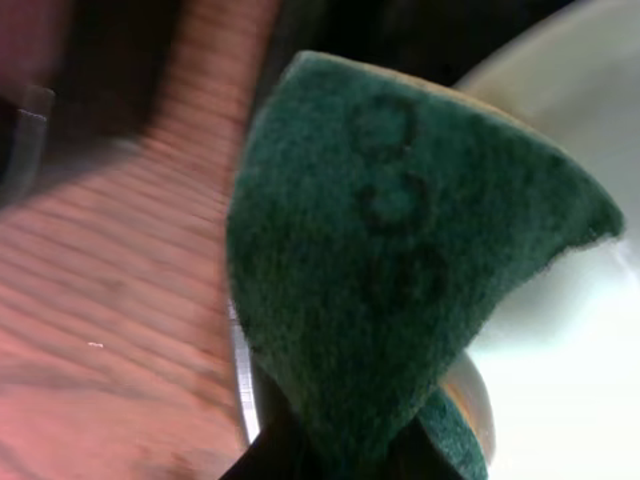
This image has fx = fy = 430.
Looking at this photo, what's the depth of the point at (195, 308) in m? Just the number. 0.124
Looking at this photo, what's the depth of the point at (354, 235) in m? Just the number. 0.062
Looking at this photo, what's the depth of the point at (620, 375) in m? Just the number. 0.101
Looking at this photo, what's the depth of the point at (631, 452) in m? Just the number. 0.106
Looking at this photo, what's the depth of the point at (50, 340) in m? Just the number. 0.141
